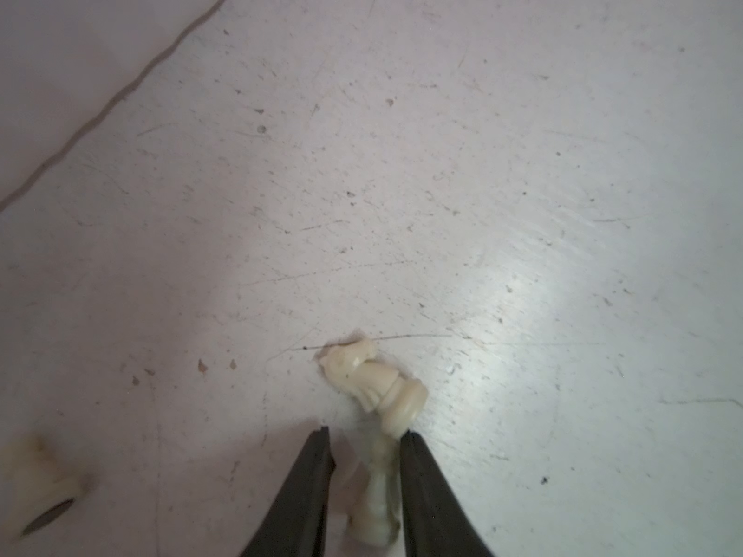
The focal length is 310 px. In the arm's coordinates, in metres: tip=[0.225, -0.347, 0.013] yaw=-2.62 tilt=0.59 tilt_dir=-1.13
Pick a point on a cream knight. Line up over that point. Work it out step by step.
Cream knight: at (371, 380)
Spot straight below the gripper: (362, 445)
Error right in the picture ≈ 0.003 m
Error up in the picture ≈ 0.020 m
Picture right, in the arm's axes = (cos(yaw), sin(yaw)) = (cos(-2.62), sin(-2.62)) = (-0.867, -0.498)
Picture up, in the arm's axes = (-sin(yaw), cos(yaw)) = (0.498, -0.867)
Move = error right · picture right + error up · picture up = 0.003 · (-0.867, -0.498) + 0.020 · (0.498, -0.867) = (0.007, -0.019) m
New position = tip + move = (0.225, -0.347) + (0.007, -0.019) = (0.232, -0.366) m
Length of the move = √(0.007² + (-0.019)²) = 0.02025 m
Lined up before the move (within 0.02 m)? 0.02025 ≥ 0.02, so no
